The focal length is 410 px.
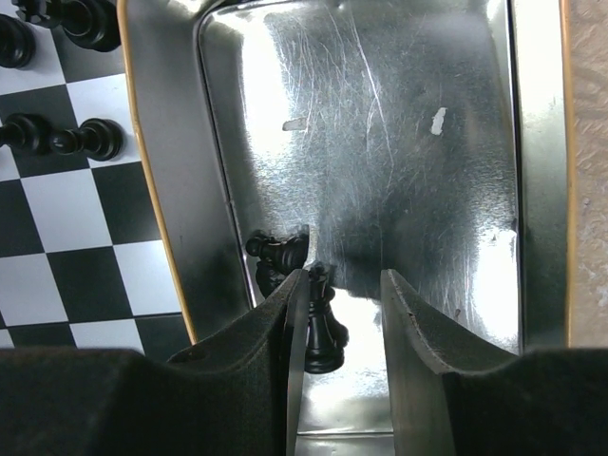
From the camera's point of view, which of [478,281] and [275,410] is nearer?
[275,410]

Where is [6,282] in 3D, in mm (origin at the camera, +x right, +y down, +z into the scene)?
(-129, 24, 192)

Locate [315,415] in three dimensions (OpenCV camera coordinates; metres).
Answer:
(0.006, 0.088, 0.192)

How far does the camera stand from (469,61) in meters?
0.140

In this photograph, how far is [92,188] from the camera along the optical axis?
171mm

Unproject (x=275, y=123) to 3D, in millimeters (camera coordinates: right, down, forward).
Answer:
(-10, -40, 162)

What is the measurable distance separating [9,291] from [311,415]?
14.4 centimetres

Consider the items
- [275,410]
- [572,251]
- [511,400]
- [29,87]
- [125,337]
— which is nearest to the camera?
[511,400]

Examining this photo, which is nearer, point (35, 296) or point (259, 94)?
point (259, 94)

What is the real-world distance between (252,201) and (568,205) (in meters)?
0.115

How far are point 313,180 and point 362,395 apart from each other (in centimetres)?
9.9

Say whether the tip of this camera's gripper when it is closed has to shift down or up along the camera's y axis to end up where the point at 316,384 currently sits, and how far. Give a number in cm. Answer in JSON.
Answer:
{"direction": "down", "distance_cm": 5.4}

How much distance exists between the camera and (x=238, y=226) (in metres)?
0.176

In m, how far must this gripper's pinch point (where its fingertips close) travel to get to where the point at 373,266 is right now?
0.024

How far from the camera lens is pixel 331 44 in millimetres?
150

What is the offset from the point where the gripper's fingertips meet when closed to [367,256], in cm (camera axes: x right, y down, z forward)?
(1.1, -0.6, 1.9)

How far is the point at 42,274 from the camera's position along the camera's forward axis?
18.7 centimetres

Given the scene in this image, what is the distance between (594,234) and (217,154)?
15.1cm

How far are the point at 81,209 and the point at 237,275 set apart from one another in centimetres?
6.7

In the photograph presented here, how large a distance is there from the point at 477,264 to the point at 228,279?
0.099 metres

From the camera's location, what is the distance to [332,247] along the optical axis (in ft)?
0.556

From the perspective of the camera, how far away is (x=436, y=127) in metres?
0.148

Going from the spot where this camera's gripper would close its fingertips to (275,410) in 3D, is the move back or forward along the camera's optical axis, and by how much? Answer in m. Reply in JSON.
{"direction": "back", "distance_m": 0.069}

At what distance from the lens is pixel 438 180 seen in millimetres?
153

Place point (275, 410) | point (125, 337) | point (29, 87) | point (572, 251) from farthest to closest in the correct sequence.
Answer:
1. point (125, 337)
2. point (29, 87)
3. point (572, 251)
4. point (275, 410)

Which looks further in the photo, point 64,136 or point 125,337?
point 125,337

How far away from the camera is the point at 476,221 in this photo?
15.3 centimetres
